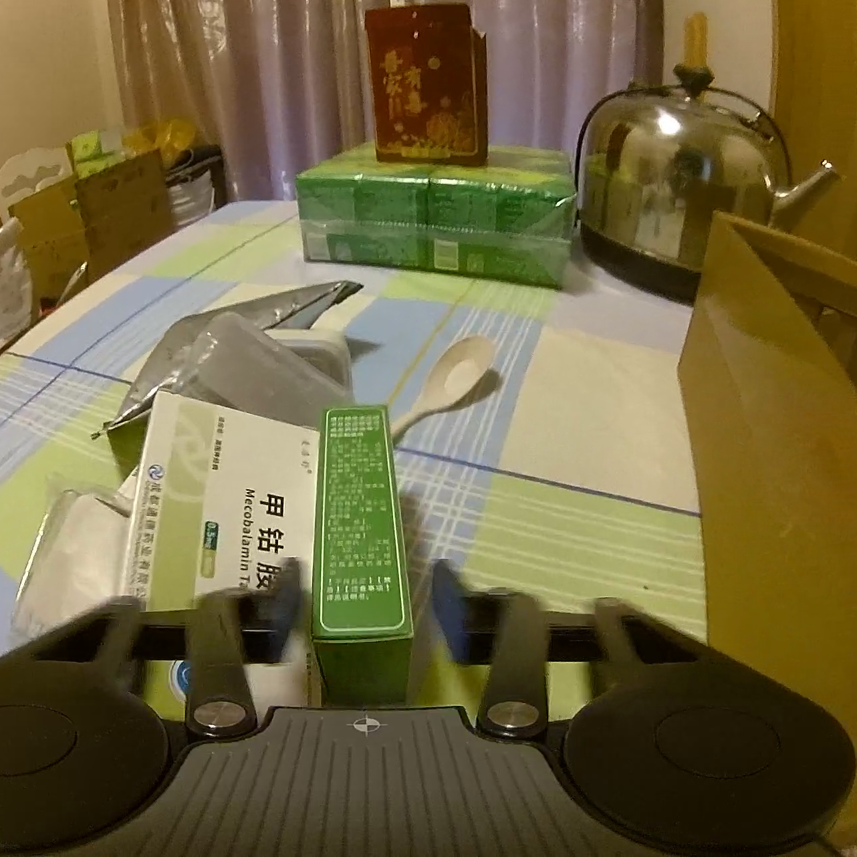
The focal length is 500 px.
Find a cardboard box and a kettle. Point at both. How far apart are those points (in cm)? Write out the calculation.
Cardboard box: at (361, 607), depth ≈ 11.7 cm
Kettle: at (669, 155), depth ≈ 34.2 cm
Gap across the image ≈ 42.3 cm
Depth gap = 34.2 - 11.7 = 22.5 cm
Total distance = √(gap across the image² + depth gap²) = √(42.3² + 22.5²) = 47.9 cm
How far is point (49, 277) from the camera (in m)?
1.008
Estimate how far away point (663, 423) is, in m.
0.275
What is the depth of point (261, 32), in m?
1.085
